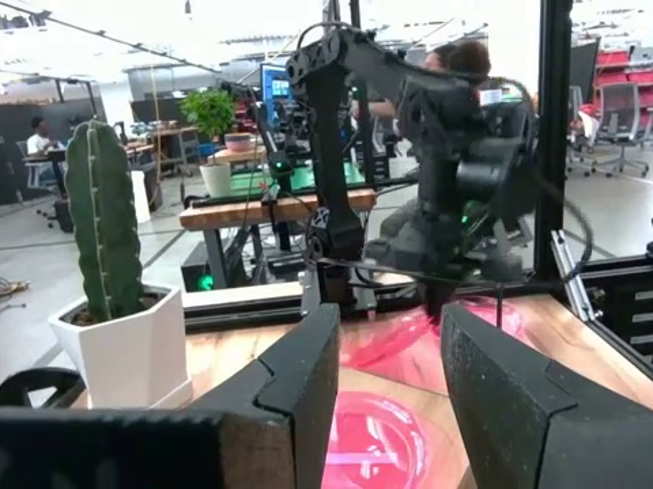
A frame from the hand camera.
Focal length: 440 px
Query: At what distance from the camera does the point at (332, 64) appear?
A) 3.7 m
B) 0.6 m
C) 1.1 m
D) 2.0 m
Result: B)
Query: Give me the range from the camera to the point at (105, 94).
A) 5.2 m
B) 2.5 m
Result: A)
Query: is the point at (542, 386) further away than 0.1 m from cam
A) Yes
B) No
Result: B)
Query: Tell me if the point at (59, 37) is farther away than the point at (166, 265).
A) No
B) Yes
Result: B)
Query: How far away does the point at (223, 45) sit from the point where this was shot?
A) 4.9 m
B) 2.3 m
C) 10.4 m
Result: A)
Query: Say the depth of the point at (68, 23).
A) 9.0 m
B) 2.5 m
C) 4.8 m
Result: C)
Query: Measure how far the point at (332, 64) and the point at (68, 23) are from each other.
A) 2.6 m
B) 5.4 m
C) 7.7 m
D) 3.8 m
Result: B)
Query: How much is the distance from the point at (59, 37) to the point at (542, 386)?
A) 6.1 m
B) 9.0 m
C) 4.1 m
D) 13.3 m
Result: A)
